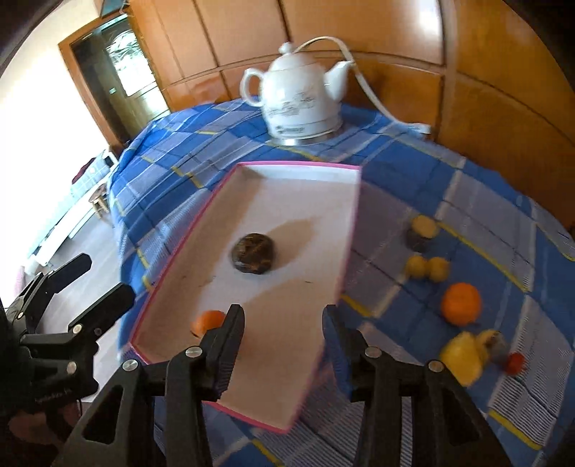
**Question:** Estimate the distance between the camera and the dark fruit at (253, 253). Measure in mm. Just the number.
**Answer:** 216

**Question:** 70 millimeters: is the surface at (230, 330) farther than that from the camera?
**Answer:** yes

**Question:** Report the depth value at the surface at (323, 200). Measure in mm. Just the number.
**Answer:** 272

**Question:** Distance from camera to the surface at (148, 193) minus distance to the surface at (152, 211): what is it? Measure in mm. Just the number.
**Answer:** 58

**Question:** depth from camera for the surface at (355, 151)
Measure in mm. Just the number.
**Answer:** 329

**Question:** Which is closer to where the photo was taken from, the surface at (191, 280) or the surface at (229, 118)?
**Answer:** surface at (191, 280)

